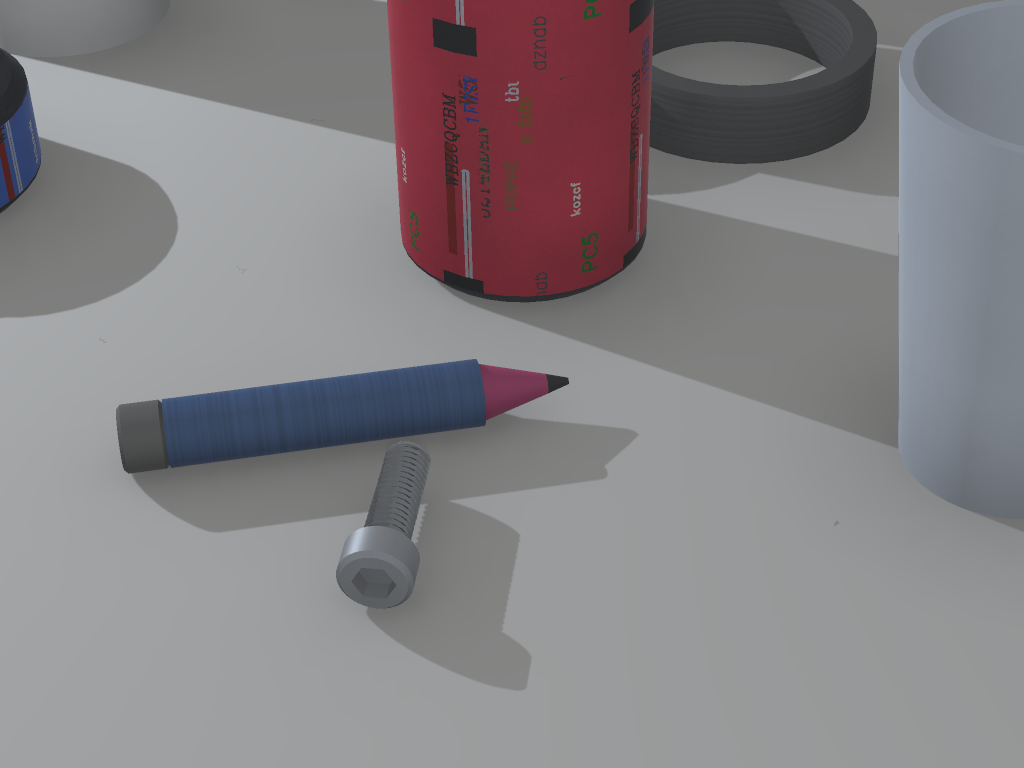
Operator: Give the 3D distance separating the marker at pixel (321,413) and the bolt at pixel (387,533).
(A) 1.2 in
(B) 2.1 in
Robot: (B)
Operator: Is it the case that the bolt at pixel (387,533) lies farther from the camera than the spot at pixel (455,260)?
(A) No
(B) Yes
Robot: (A)
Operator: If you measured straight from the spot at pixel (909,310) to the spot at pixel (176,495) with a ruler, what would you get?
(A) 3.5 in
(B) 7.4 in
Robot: (B)
